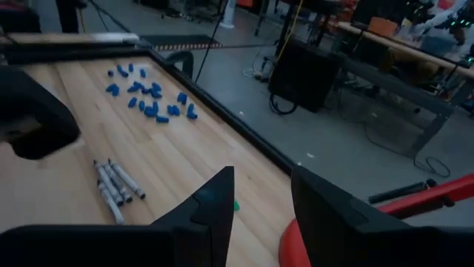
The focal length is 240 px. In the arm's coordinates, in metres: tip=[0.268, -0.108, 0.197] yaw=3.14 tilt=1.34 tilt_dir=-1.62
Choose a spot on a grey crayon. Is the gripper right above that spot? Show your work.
Grey crayon: pixel (129, 181)
Where the gripper would land: below the picture
Offset right in the picture ≈ -0.123 m
Offset up in the picture ≈ 0.158 m
Picture right, in the arm's axes = (cos(yaw), sin(yaw)) = (cos(3.14), sin(3.14)) = (-1.000, 0.002)
Picture up, in the arm's axes = (-sin(yaw), cos(yaw)) = (-0.002, -1.000)
Move = offset right × picture right + offset up × picture up = -0.123 × (-1.000, 0.002) + 0.158 × (-0.002, -1.000) = (0.123, -0.158) m
Goal = tip + move = (0.268, -0.108) + (0.123, -0.158) = (0.391, -0.266) m
Length of the move = √(0.123² + (-0.158)²) = 0.200 m
Lined up (within 0.02 m)? 0.200 ≥ 0.02, so no
